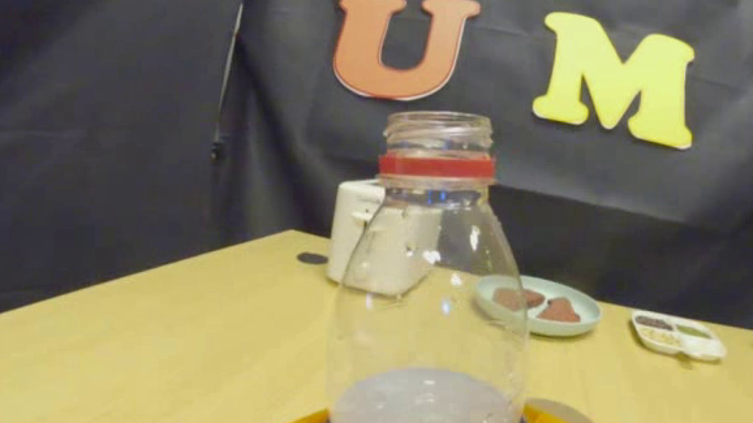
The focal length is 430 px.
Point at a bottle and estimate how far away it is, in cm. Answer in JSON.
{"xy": [422, 349], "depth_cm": 10.2}
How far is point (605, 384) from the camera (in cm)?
42.6
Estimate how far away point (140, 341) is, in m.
0.348
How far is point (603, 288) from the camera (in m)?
0.797
